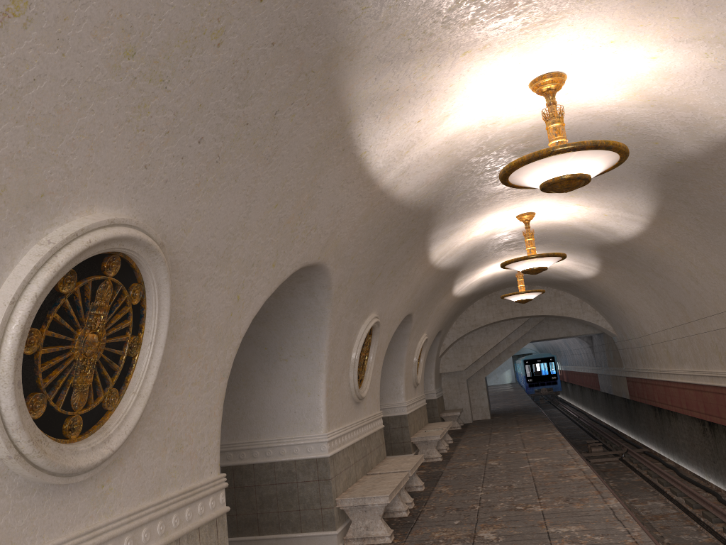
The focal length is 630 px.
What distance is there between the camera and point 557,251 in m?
13.1

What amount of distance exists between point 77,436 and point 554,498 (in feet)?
22.0

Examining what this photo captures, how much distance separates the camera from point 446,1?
12.2 feet

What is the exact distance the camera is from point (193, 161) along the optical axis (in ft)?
10.7

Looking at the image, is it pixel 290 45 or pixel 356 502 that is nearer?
pixel 290 45

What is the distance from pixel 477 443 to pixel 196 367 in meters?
11.9

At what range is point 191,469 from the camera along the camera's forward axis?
398 cm

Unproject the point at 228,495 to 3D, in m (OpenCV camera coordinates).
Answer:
(-1.53, 2.54, 7.15)

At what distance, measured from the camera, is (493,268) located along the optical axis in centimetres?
1451

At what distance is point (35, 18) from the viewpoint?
6.78 feet

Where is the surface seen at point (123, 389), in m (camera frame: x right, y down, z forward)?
(-1.24, 0.61, 3.25)

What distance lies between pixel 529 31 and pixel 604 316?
604 inches

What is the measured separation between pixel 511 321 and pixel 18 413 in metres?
18.4

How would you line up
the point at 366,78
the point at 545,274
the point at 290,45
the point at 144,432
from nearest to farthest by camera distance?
1. the point at 290,45
2. the point at 144,432
3. the point at 366,78
4. the point at 545,274

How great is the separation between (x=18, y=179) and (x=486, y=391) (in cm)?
2014

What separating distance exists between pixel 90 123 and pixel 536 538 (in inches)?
228

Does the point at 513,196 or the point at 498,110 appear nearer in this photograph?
the point at 498,110

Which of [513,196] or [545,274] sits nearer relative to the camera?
[513,196]

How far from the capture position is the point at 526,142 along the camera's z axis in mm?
6592

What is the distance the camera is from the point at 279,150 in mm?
3935

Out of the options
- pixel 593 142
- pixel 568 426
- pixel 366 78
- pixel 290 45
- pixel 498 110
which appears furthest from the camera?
pixel 568 426

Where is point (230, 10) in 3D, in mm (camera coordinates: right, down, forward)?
(-583, -1152, 2773)

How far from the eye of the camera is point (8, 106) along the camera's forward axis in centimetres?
214
